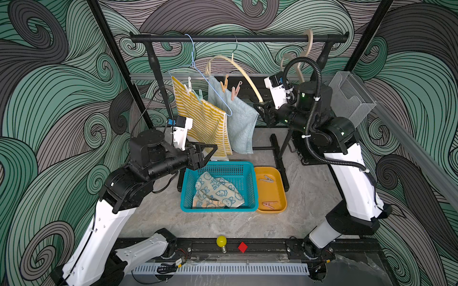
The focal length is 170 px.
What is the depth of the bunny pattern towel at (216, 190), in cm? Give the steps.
Edge pixels: (195, 190), (237, 190)
Physical span ≈ 22.0 cm
Span in pixels = 237 − 195 = 42 px
Depth = focal length × physical span ÷ span in pixels = 170 × 22.0 ÷ 42 = 89.0 cm
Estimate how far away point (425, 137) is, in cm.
59.2
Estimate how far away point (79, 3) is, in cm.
67.6
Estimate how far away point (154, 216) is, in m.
0.85
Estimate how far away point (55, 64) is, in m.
0.58
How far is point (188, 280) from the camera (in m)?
0.69
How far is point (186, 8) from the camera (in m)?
0.75
